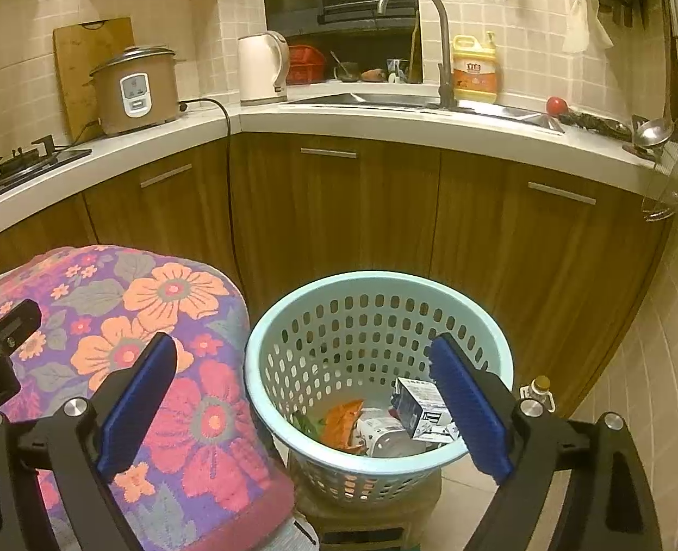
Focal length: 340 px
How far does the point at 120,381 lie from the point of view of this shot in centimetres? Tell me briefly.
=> It's roughly 7.5 cm from the lens.
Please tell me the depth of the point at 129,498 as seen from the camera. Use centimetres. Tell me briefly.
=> Looks like 14.0 cm.
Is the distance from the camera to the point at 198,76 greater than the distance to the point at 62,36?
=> yes
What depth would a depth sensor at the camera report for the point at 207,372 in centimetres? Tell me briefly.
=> Estimated at 23.0 cm.
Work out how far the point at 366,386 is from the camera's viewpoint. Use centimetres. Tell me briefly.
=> Around 50.6 cm.
